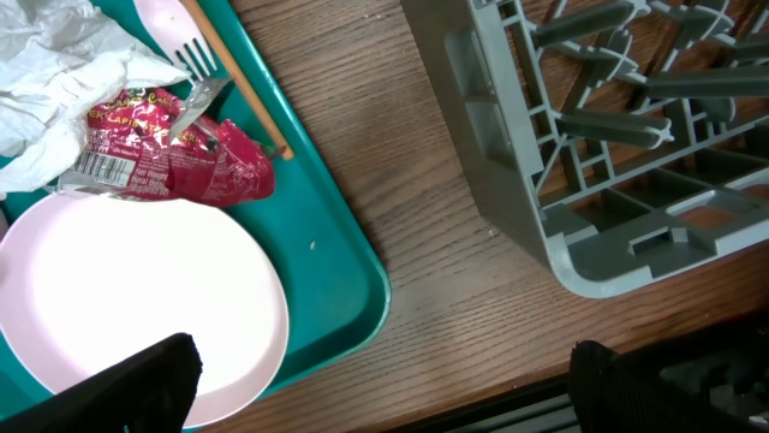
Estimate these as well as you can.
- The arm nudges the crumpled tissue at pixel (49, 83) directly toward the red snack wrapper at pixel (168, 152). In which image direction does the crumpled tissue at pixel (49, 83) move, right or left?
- right
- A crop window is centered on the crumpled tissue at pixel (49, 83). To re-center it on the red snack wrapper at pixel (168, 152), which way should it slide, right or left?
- right
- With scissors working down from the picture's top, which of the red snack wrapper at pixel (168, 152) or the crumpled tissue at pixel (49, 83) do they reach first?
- the crumpled tissue
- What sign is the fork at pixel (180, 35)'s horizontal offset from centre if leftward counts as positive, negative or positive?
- positive
